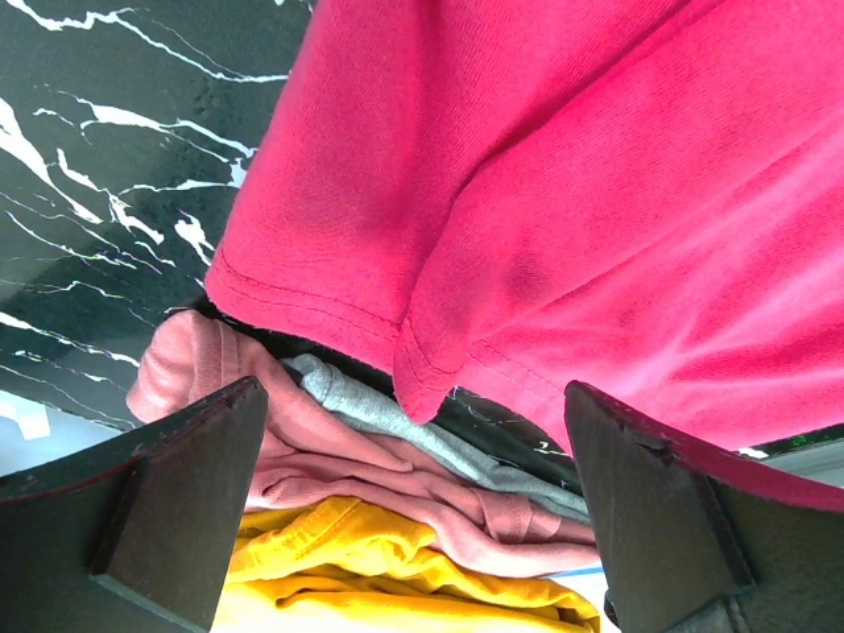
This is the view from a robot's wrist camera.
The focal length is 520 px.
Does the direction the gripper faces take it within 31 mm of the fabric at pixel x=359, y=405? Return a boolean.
false
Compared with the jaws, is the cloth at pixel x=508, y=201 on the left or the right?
right
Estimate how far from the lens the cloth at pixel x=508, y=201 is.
approximately 104 mm
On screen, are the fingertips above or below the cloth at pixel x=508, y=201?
below
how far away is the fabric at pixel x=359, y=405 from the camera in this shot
approximately 202 mm
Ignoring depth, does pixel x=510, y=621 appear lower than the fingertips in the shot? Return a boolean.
true
